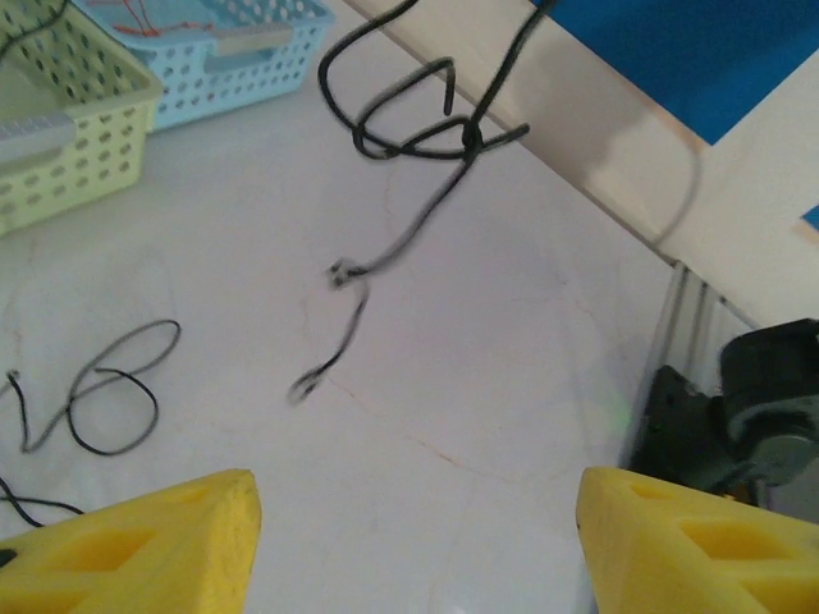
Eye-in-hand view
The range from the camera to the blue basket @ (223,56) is 37.0 centimeters.
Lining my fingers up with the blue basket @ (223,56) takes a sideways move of 14.3 centimeters to the left.
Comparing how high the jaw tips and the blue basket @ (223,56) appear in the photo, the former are lower.
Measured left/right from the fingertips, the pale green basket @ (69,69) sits 23.4 centimeters to the left.
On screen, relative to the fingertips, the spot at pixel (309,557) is lower.
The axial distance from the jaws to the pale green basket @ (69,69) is 30.2 centimeters.
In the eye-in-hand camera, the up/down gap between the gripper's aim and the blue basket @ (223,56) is 7.8 centimeters up.
